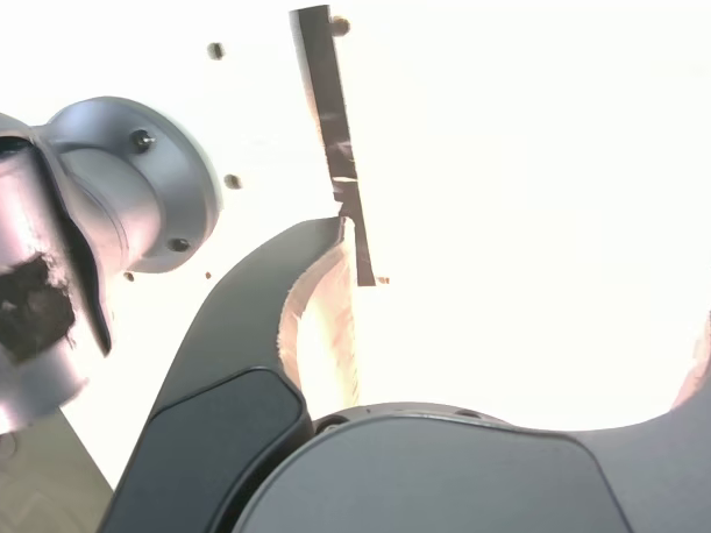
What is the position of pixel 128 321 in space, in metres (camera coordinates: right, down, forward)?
(-0.165, 0.040, 0.326)

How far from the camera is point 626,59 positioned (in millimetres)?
193

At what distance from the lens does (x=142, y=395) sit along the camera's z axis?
1.200ft

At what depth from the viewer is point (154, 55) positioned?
22.5 cm

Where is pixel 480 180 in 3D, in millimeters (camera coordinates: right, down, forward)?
(63, -43, 230)

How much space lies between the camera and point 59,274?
181mm

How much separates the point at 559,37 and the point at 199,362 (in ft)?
0.651

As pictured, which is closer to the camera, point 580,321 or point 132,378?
point 580,321

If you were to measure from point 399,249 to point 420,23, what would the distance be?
0.114 meters

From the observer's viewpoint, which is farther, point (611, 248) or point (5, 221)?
point (611, 248)

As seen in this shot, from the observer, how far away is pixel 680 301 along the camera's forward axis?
0.804 ft

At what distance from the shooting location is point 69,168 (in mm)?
209

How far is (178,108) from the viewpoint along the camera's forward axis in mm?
238

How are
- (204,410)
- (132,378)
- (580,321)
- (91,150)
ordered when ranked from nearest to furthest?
(204,410)
(91,150)
(580,321)
(132,378)

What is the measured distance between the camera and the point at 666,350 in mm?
262

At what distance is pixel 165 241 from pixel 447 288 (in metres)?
0.164

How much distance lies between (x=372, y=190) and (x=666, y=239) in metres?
0.150

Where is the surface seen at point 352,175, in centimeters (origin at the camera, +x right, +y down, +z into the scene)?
(-0.2, -4.8, 24.0)

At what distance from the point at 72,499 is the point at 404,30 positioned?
2.717m

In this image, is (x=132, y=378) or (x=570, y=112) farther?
(x=132, y=378)

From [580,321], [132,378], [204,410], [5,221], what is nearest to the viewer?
[204,410]

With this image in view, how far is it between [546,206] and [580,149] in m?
0.031

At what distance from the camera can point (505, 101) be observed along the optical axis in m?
0.209
